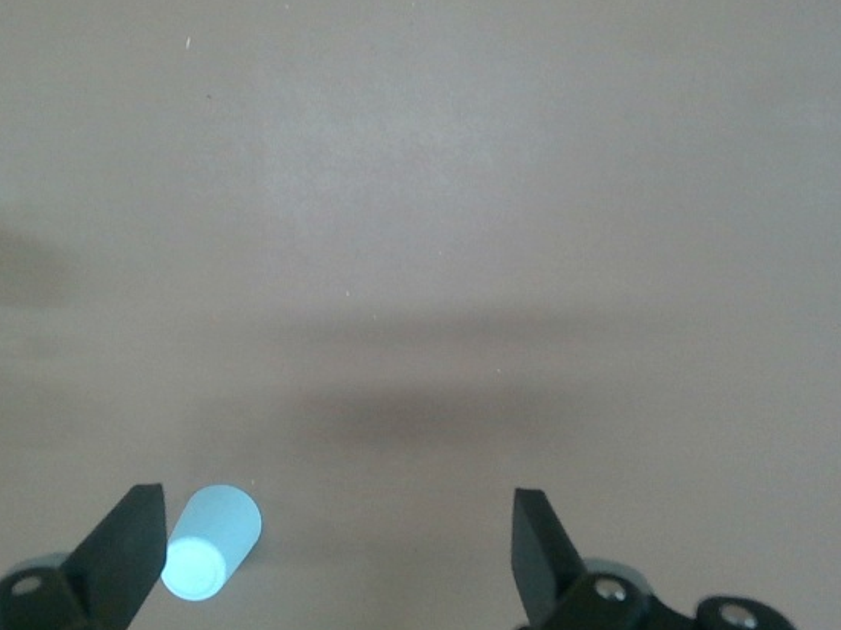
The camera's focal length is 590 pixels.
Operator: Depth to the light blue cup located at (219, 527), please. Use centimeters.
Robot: 50.2
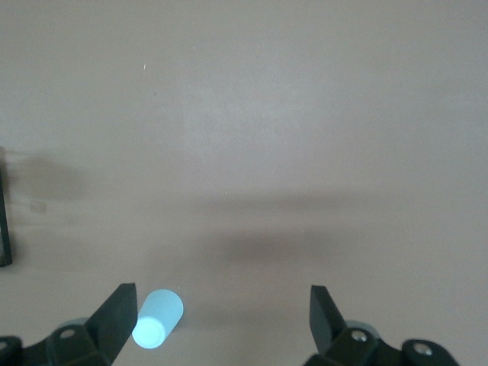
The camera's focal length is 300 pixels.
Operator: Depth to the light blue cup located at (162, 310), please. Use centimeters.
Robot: 49.9
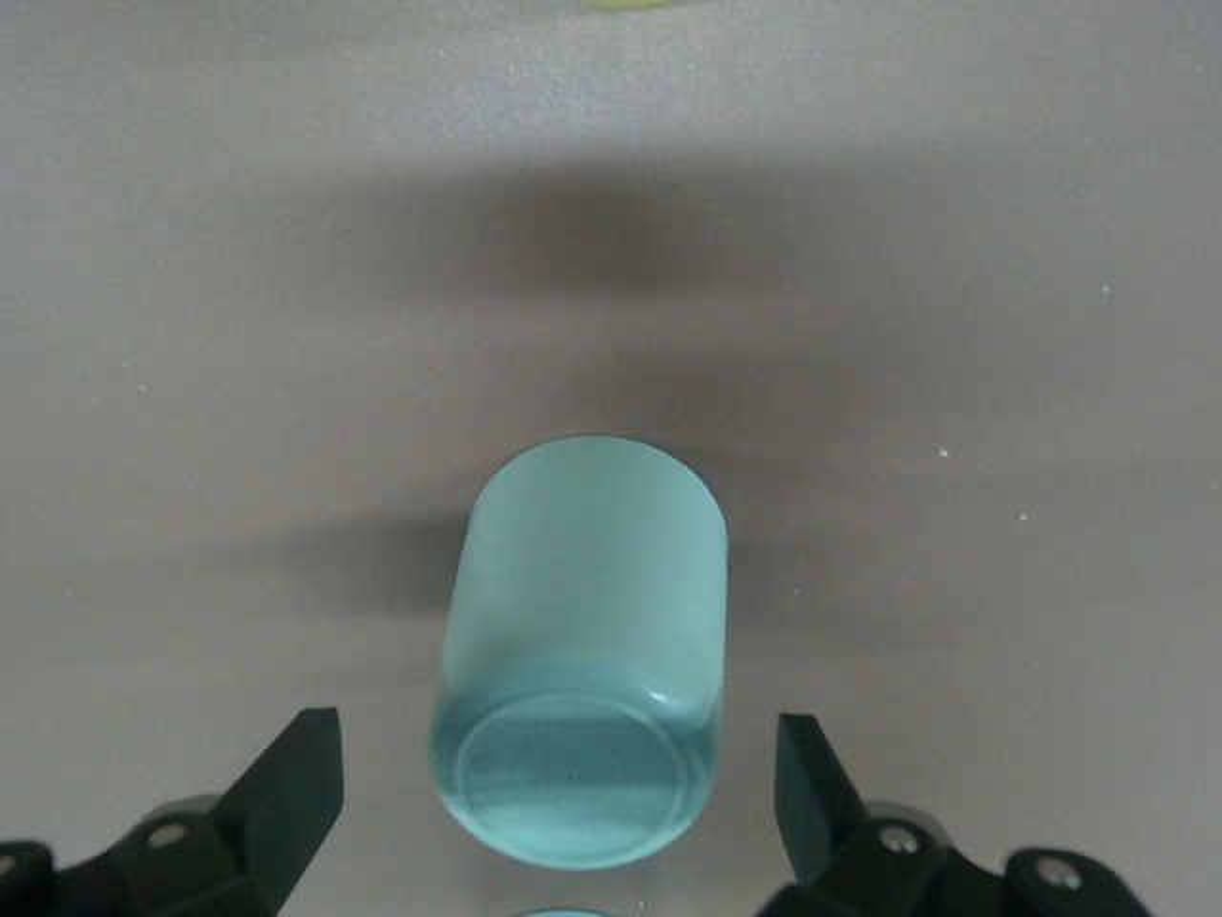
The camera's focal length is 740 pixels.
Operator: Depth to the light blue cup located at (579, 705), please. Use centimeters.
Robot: 12.9
